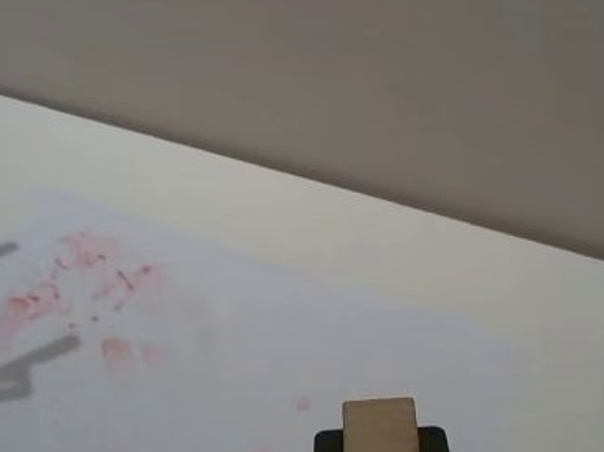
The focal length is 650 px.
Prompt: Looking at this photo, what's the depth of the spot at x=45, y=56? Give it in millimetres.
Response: Around 518 mm.

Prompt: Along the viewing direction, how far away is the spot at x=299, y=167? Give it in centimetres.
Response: Close to 45.6 cm.

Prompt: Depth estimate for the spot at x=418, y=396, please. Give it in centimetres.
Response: Close to 30.1 cm.

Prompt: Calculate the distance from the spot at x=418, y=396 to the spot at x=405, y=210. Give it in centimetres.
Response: Approximately 14.5 cm.

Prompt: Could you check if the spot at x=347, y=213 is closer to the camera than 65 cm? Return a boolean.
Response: true

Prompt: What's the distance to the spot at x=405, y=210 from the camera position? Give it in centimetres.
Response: Approximately 41.3 cm.

